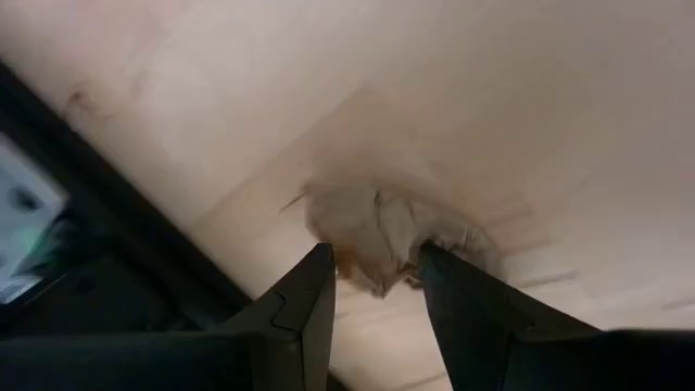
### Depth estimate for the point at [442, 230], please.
about 4.1 in

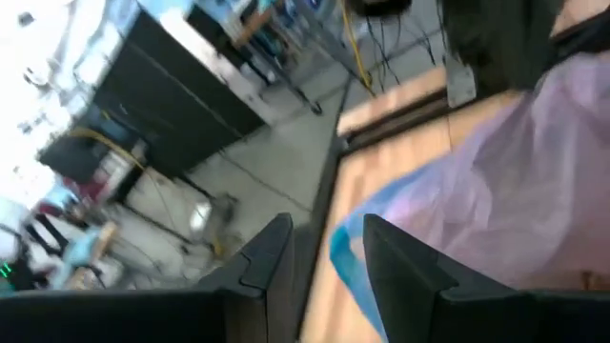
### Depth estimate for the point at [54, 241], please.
about 84.8 in

